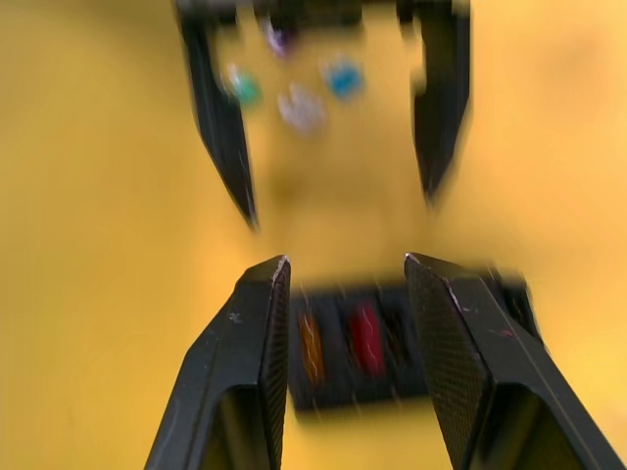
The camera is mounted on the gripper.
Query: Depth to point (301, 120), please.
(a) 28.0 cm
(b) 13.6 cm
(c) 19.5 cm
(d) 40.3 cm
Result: c
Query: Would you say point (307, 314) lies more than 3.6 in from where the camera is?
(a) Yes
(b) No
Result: a
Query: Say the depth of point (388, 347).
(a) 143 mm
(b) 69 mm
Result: a
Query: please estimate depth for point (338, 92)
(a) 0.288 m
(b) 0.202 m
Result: b
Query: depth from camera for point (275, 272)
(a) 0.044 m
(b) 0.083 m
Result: b
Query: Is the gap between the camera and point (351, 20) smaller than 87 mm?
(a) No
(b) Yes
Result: a
